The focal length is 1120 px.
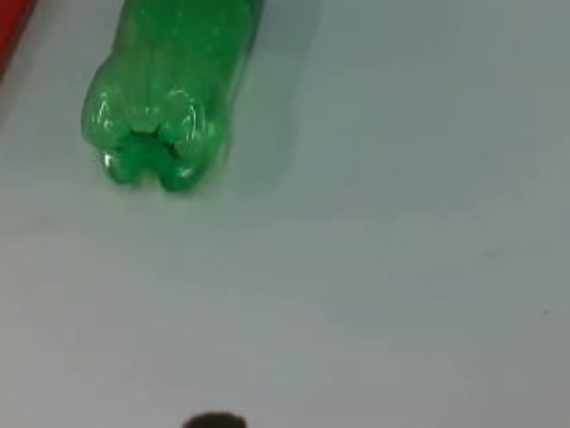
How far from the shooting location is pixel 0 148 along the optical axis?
1.738 feet

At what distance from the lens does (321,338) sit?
0.457m

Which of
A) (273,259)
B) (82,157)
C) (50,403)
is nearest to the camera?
(50,403)

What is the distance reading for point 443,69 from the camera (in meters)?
0.550

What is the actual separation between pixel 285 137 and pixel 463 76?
0.095m

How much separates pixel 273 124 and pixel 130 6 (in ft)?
0.283

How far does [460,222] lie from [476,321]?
52 mm

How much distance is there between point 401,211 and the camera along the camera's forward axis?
1.627ft

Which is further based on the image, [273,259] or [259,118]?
[259,118]

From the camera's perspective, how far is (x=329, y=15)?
0.578 m

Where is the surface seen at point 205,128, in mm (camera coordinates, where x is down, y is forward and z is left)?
(-38, 489, 35)

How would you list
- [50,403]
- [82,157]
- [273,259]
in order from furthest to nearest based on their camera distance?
[82,157]
[273,259]
[50,403]

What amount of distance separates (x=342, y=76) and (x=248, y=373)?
172 millimetres

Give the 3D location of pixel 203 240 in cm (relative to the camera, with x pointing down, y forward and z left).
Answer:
(1.2, 49.1, 3.5)

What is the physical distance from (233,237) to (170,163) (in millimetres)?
42

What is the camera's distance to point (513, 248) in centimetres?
48.1

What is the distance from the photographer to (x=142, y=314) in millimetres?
468

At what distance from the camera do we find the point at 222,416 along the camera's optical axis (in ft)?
1.402

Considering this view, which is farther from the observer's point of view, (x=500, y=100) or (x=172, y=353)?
(x=500, y=100)

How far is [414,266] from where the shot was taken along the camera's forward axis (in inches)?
18.80

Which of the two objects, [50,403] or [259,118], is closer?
[50,403]

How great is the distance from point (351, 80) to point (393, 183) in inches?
2.70

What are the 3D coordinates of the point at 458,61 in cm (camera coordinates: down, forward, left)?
(-7.5, 55.3, -8.6)
